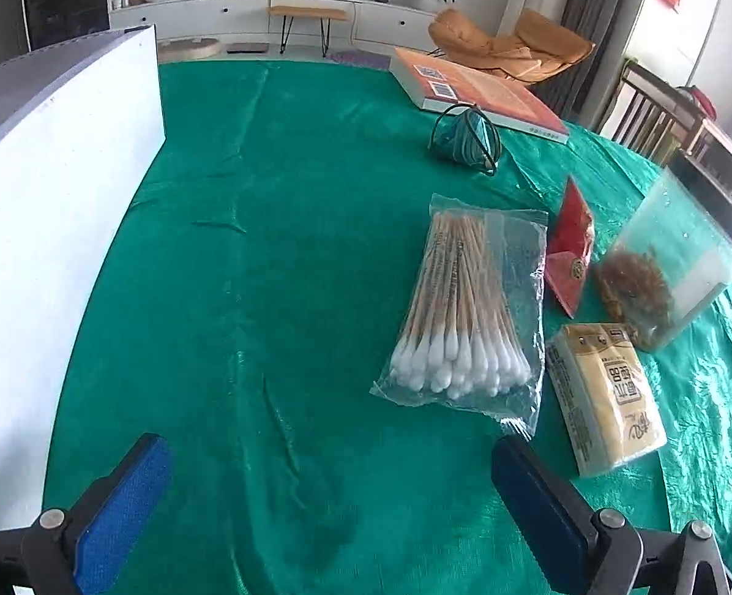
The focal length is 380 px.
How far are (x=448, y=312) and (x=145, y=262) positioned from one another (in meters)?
0.162

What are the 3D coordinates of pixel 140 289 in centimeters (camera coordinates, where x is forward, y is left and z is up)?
(17.3, 11.7, 0.6)

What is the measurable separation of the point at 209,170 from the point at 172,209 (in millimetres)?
49

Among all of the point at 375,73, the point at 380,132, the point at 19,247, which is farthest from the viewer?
the point at 375,73

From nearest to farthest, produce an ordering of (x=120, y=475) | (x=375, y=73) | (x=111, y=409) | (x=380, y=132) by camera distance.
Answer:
(x=120, y=475)
(x=111, y=409)
(x=380, y=132)
(x=375, y=73)

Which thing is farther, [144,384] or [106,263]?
[106,263]

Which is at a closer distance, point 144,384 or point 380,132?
point 144,384

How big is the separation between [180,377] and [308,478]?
0.233ft

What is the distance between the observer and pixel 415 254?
22.5 centimetres

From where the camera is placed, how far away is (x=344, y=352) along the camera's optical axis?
0.174 metres

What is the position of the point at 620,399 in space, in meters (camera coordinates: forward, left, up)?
(0.158, -0.132, -0.048)

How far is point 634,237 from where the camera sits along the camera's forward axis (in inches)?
8.56

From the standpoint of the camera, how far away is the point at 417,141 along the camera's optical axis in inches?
12.90

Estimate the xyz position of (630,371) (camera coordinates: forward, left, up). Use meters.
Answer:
(0.171, -0.149, -0.037)

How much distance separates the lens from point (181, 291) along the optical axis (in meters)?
0.177

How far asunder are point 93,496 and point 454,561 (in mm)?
131

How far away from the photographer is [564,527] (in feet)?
0.215

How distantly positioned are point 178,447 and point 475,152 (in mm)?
293

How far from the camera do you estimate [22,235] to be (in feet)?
0.323

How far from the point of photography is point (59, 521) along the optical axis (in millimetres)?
51

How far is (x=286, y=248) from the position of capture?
8.21 inches

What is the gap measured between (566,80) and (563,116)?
272 mm

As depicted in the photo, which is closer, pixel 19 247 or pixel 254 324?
pixel 19 247
